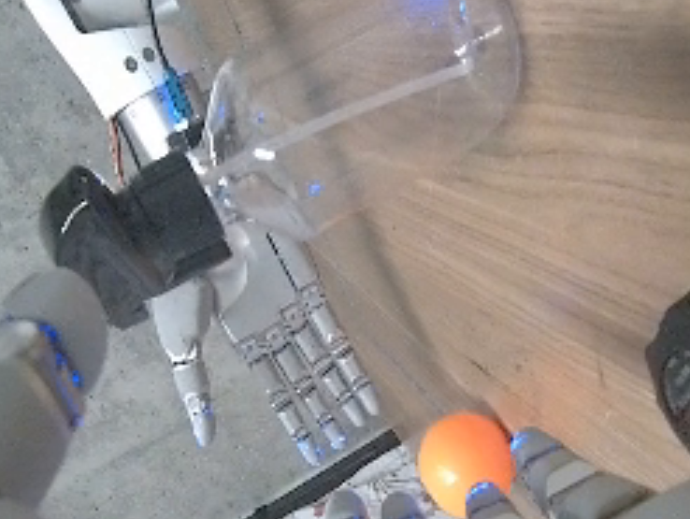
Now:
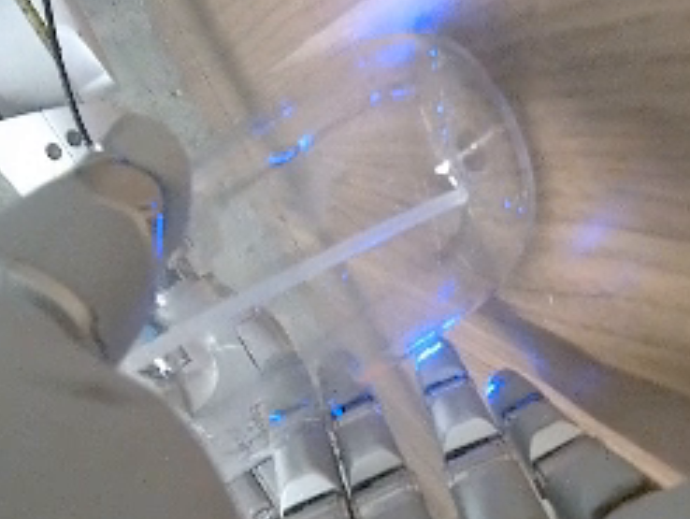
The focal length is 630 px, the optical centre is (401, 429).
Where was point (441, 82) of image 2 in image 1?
[482, 2]
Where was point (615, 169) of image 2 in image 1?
[576, 65]
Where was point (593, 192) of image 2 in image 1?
[562, 79]
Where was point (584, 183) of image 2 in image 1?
[558, 74]
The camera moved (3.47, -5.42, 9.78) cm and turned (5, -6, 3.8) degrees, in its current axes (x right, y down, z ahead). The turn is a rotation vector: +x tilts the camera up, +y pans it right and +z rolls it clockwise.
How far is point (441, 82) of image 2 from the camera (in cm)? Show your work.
In image 1: (482, 2)
Lens distortion: small, but non-square pixels can throw off triangulation
Depth ≈ 12.7 cm
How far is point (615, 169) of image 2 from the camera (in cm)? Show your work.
In image 1: (576, 65)
Lens distortion: small, but non-square pixels can throw off triangulation
Depth ≈ 11.4 cm
